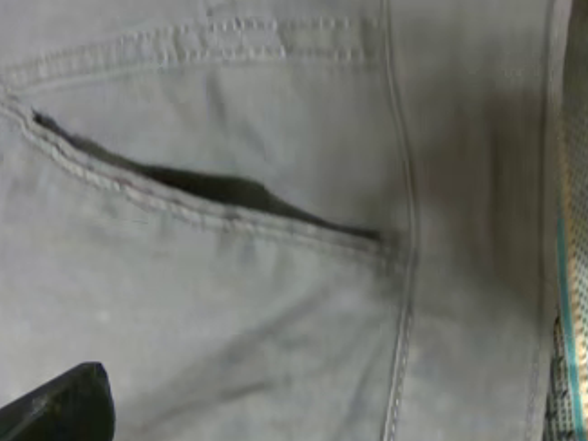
The TCP, moving up or down in the tool frame to center on the grey cloth at pixel (181,136), needs to go 0.4 cm up.
With respect to the gripper tips, the lateral displacement of the grey cloth at pixel (181,136) is 6.8 cm left.
Ignoring sideways offset, the grey cloth at pixel (181,136) is ahead of the fingertips along the approach axis by 12.2 cm.
